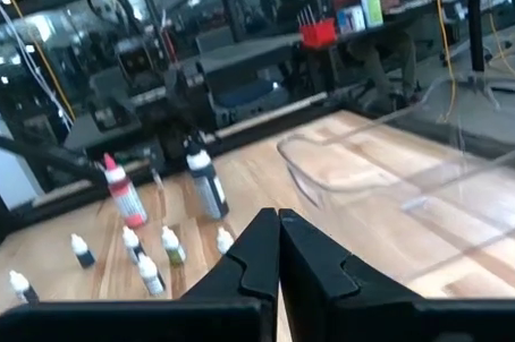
how far to strafe and how far to raise or lower to aim at the small white-capped bottle at pixel 78,245
[cm] Return JSON. Use signs: + is right and up.
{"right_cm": -22.9, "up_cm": -21.7}

In this picture, how far from the camera is the small white-capped bottle at pixel 78,245 (cm)? Return JSON.
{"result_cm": 47.8}

